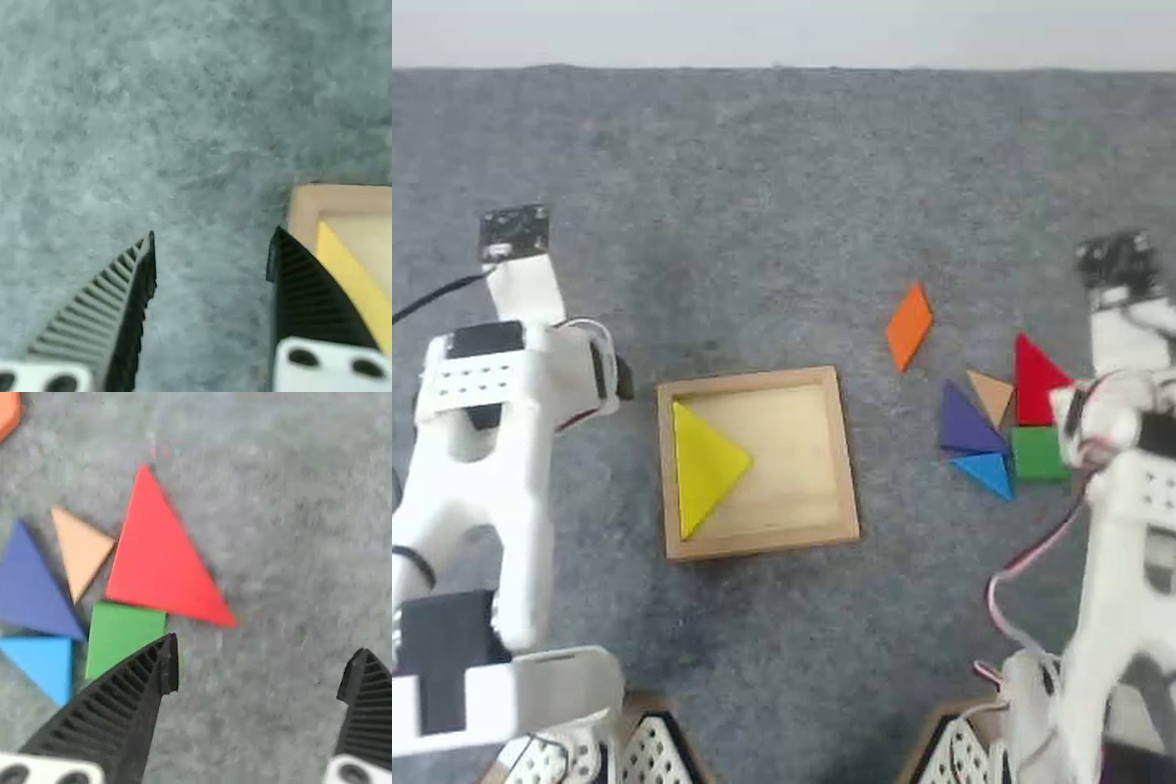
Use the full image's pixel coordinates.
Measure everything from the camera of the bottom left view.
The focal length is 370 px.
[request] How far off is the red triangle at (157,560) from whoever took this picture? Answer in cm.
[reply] 18.5 cm or so.
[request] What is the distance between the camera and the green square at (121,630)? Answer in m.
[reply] The green square at (121,630) sits about 0.179 m away.
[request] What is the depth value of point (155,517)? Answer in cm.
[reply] Estimated at 18.6 cm.
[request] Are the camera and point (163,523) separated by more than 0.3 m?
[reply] No
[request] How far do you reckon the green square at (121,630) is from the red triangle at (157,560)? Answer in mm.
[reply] Best guess: 38 mm.
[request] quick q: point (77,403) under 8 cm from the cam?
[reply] No
